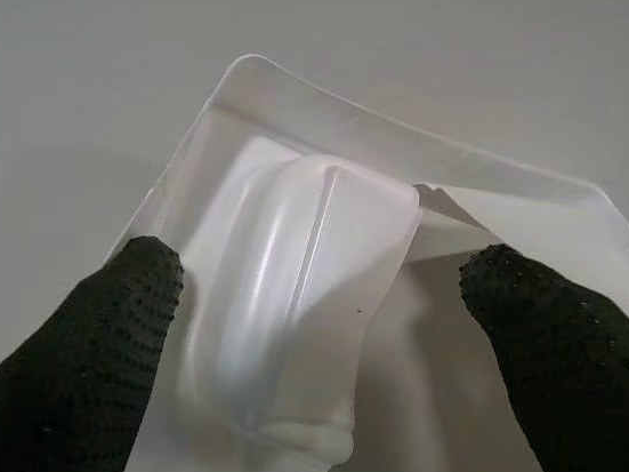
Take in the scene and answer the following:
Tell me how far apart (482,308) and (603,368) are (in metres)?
0.031

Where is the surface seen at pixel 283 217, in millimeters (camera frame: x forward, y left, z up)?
(104, 7, 4)

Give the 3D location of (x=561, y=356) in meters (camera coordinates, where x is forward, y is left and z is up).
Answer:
(0.073, -0.038, -0.019)

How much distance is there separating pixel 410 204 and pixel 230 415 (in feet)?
0.212

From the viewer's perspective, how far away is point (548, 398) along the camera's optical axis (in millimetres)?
75

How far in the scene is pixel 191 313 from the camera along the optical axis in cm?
9.6

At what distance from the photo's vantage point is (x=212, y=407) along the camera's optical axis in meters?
0.091

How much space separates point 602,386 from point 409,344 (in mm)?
52

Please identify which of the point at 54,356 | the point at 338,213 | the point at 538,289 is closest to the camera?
the point at 54,356

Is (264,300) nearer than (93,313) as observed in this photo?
No

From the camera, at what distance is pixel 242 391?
91 millimetres

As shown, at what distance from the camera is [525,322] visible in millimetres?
82

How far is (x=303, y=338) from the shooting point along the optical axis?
0.096 metres

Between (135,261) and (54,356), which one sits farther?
(135,261)

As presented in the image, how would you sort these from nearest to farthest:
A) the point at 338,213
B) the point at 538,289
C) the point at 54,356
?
the point at 54,356 → the point at 538,289 → the point at 338,213

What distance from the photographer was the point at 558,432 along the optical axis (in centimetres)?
7.2

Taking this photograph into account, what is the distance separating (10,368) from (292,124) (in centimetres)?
9.3

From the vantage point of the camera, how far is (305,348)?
0.315ft

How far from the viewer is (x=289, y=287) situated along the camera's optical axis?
0.099 m

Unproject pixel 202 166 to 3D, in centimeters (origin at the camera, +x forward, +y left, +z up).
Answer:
(11.7, 2.9, 1.8)

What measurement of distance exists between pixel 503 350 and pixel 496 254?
0.019m
